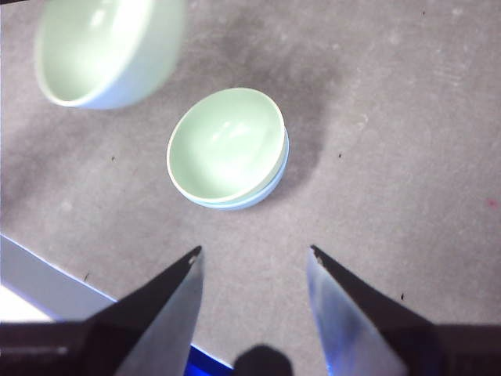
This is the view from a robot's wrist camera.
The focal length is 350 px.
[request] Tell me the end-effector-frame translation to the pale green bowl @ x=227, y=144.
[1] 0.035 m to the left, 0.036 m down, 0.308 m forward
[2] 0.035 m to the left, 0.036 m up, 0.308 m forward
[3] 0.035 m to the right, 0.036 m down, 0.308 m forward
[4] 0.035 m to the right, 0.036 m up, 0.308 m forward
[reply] 1
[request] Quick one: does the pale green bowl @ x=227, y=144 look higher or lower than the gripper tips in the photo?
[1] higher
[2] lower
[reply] 1
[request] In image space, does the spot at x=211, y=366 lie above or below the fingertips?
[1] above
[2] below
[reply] 2
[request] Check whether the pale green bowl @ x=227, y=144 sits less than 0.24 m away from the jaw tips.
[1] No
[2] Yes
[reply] 1
